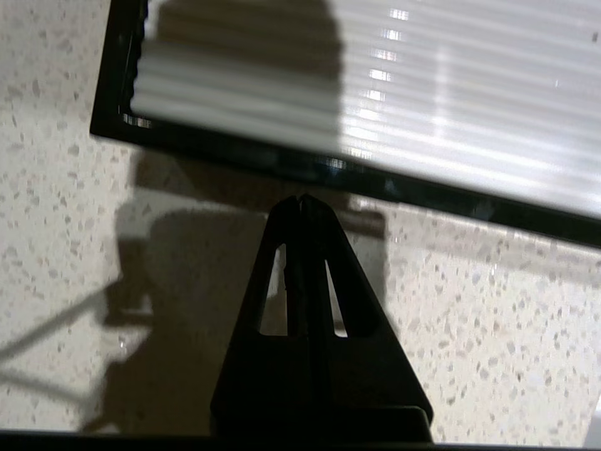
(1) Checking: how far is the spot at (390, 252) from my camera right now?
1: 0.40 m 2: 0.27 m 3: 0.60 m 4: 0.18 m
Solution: 4
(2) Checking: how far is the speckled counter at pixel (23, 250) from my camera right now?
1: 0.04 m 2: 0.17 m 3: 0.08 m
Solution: 2
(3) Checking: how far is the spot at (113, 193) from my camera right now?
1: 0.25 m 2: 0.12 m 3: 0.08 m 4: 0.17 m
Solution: 4
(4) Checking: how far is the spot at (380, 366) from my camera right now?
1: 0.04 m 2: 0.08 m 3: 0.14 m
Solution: 2
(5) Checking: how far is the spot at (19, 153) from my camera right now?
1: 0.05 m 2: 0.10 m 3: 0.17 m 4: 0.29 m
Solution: 3
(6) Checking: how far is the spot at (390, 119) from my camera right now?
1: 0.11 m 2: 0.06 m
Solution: 1
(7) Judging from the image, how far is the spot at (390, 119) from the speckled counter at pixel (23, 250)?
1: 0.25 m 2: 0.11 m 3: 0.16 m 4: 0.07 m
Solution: 3
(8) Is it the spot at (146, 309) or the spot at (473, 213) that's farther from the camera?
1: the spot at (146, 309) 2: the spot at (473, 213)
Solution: 1
